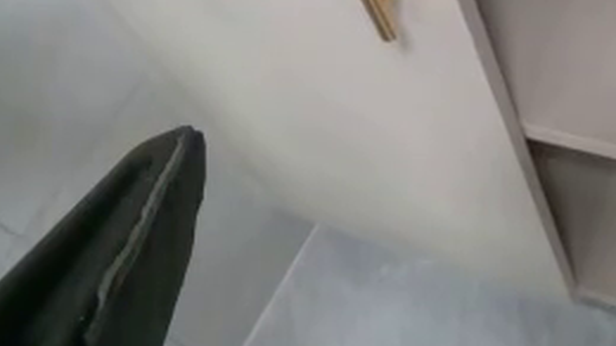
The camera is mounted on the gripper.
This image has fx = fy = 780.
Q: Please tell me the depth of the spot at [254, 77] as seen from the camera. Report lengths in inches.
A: 28
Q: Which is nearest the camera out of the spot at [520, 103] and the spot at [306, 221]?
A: spot at [520, 103]
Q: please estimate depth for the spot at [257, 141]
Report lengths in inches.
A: 33
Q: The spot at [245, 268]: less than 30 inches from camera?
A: no
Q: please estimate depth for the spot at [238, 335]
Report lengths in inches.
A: 42
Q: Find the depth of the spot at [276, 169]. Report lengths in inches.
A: 36
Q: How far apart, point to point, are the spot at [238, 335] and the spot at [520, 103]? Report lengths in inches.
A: 23
